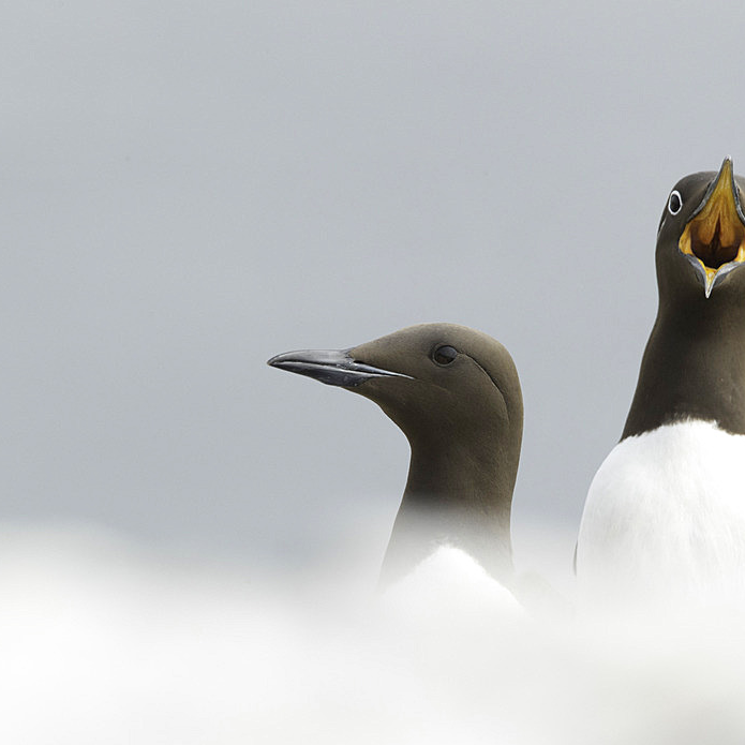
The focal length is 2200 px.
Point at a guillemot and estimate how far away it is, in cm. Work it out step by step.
Pixel: (703, 431)
Edge pixels: (694, 601), (729, 158)
Span in the image = √((729 - 694)² + (601 - 158)²) = 444 px
Actual span ≈ 20.0 cm
Depth = focal length × actual span / span in the image = 2200 × 20.0 / 444 = 99.1 cm
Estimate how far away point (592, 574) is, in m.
0.992
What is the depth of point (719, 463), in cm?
98.1
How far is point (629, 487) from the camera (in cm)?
98.5
